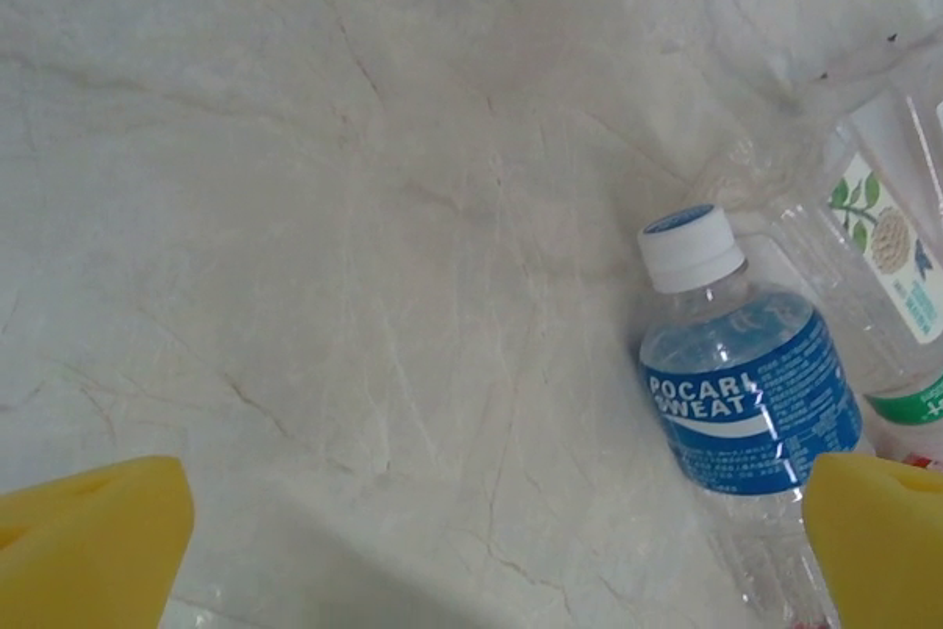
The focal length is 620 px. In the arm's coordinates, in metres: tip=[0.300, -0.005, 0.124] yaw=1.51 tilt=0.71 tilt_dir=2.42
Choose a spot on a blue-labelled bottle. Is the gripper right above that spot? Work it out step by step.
Blue-labelled bottle: at (745, 385)
Going straight down, the gripper lands at: (328, 399)
Gap right in the picture ~ 0.111 m
Gap up in the picture ~ 0.004 m
Picture right, in the arm's axes = (cos(yaw), sin(yaw)) = (cos(1.51), sin(1.51)) = (0.061, 0.998)
Picture up, in the arm's axes = (-sin(yaw), cos(yaw)) = (-0.998, 0.061)
Move = gap right * picture right + gap up * picture up = 0.111 * (0.061, 0.998) + 0.004 * (-0.998, 0.061) = (0.003, 0.111) m
Goal = tip + move = (0.300, -0.005) + (0.003, 0.111) = (0.303, 0.106) m
Length of the move = sqrt(0.003**2 + 0.111**2) = 0.111 m
Lined up (within 0.02 m)? 0.111 >= 0.02, so no
